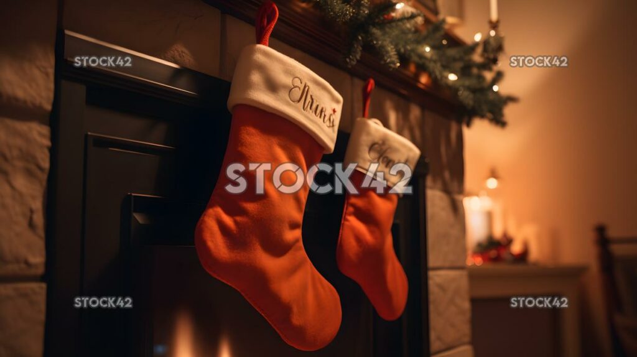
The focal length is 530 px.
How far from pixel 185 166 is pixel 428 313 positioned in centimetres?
87

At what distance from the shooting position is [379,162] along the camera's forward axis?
1219mm

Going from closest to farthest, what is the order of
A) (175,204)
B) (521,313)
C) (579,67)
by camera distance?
(175,204) → (521,313) → (579,67)

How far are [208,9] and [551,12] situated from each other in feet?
8.21

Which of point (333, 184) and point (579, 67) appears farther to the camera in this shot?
point (579, 67)

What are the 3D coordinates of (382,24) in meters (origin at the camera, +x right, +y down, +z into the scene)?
(0.14, -0.34, 1.19)

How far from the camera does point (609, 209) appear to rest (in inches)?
103

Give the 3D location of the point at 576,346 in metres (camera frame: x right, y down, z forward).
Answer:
(1.12, 0.73, 2.32)

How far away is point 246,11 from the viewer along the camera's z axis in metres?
1.00

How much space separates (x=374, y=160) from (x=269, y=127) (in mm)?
369

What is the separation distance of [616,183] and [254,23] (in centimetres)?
223

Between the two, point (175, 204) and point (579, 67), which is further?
point (579, 67)

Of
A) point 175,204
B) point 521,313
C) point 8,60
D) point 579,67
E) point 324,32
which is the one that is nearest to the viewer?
point 8,60

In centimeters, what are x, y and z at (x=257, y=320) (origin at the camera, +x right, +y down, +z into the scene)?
(-12, 28, 104)

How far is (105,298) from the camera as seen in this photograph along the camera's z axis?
30.1 inches

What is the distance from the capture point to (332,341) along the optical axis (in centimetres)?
120

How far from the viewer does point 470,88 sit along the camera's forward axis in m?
1.64

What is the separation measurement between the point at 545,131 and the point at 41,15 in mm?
2731

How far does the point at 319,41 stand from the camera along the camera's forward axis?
45.6 inches

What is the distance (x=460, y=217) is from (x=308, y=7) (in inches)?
37.8

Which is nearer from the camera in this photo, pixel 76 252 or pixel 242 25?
pixel 76 252

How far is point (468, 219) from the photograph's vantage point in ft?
9.95

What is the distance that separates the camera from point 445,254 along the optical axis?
1639 millimetres
